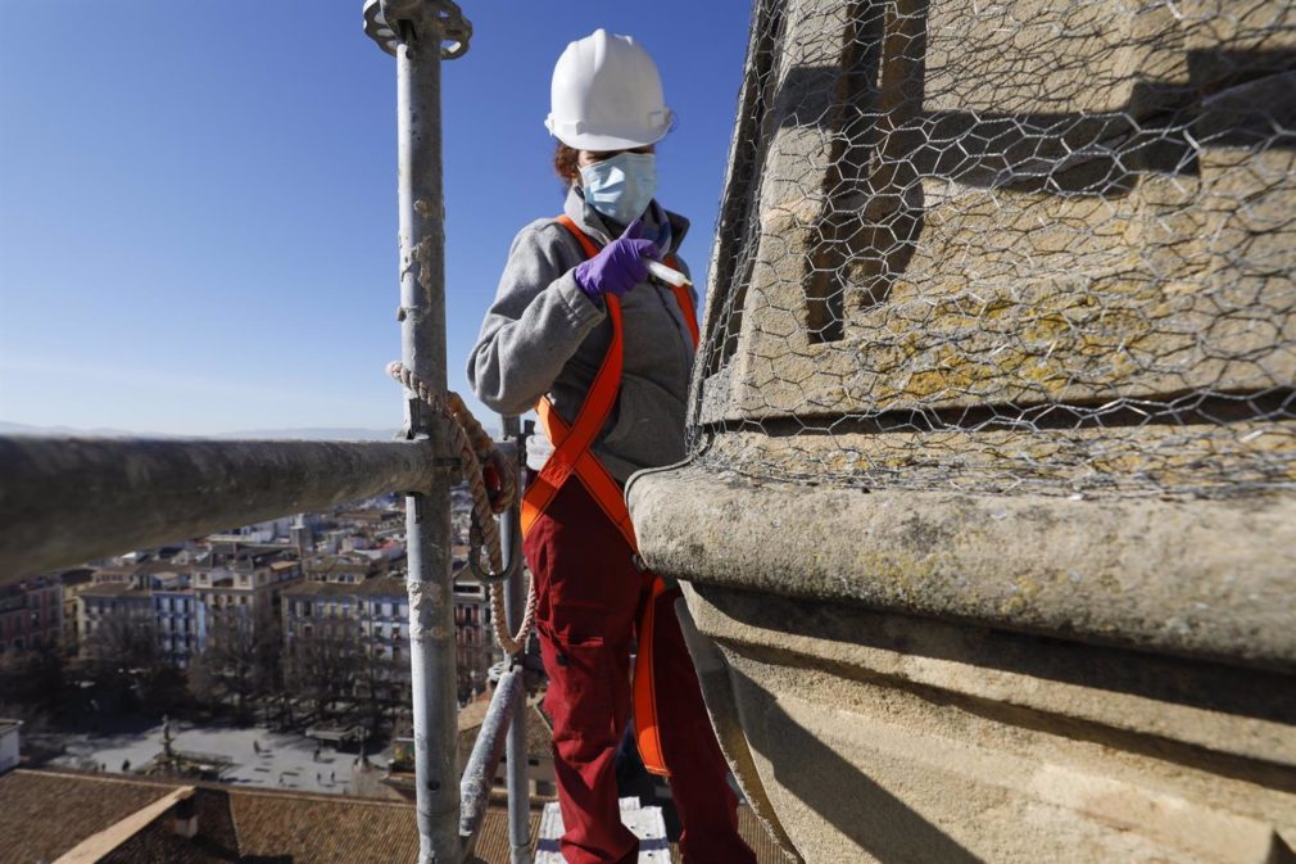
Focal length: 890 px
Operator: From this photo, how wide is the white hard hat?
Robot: About 0.25 m across.
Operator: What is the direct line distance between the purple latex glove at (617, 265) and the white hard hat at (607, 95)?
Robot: About 0.46 m, straight-line.
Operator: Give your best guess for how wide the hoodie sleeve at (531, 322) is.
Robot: roughly 0.18 m
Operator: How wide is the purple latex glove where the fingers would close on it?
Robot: Approximately 0.09 m.
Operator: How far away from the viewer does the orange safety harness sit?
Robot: Roughly 1.69 m.
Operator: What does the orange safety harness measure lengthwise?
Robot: 1.06 m.
